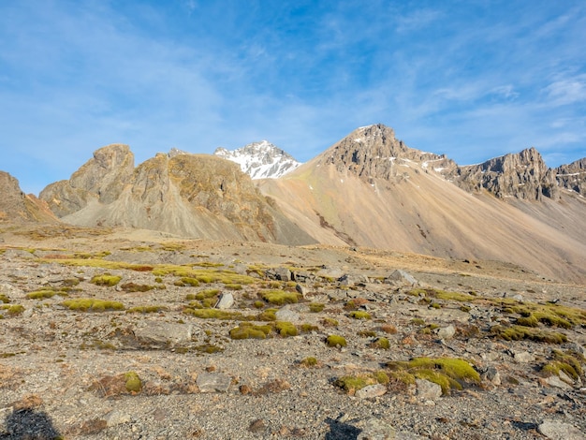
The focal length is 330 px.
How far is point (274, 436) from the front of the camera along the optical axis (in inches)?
539

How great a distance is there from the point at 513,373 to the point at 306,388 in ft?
51.6

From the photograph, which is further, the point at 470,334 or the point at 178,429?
the point at 470,334

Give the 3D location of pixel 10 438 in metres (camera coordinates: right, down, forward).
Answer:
(-10.82, 8.38, 12.67)

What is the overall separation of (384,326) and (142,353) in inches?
856

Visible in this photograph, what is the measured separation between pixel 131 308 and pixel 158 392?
1912 cm

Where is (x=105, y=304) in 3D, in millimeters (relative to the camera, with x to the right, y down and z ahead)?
(-19588, 8841, 34500)

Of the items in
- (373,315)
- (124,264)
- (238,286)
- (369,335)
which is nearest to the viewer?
(369,335)

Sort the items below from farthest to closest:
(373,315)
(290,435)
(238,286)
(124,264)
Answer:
(124,264), (238,286), (373,315), (290,435)

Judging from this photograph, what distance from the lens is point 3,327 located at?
2658 cm

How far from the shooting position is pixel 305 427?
1451 centimetres

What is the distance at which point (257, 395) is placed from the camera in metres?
17.5

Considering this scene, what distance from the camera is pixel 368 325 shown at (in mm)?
33938

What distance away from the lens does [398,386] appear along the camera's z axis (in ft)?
62.3

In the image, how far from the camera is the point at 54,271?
168 feet

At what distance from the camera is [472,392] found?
63.6 ft

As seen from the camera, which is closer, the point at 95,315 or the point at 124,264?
the point at 95,315

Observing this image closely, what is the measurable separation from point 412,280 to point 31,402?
6445 centimetres

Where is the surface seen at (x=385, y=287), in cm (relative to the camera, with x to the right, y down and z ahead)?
(1644, 1210, 5894)

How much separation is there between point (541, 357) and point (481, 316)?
13.6m

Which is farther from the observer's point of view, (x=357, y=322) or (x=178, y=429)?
(x=357, y=322)

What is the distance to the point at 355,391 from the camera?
706 inches

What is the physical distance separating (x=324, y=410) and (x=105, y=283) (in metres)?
41.0
